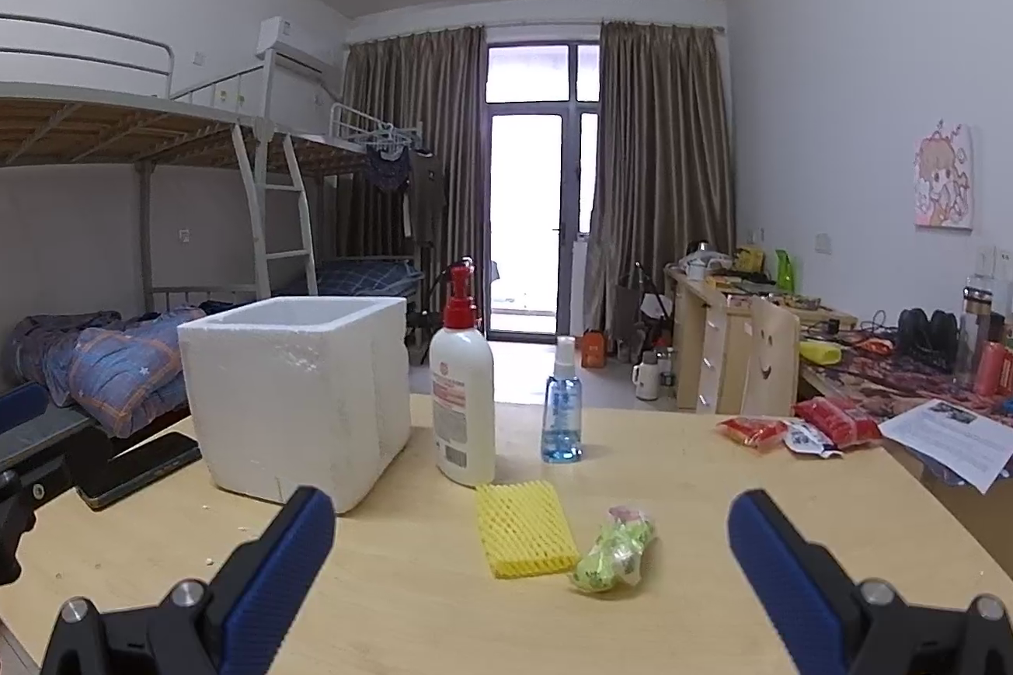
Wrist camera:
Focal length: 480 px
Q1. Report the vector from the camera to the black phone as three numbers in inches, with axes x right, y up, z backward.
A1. (-16.2, -4.6, -14.5)

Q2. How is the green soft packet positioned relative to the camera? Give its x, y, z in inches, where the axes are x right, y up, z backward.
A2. (2.1, -5.1, -11.2)

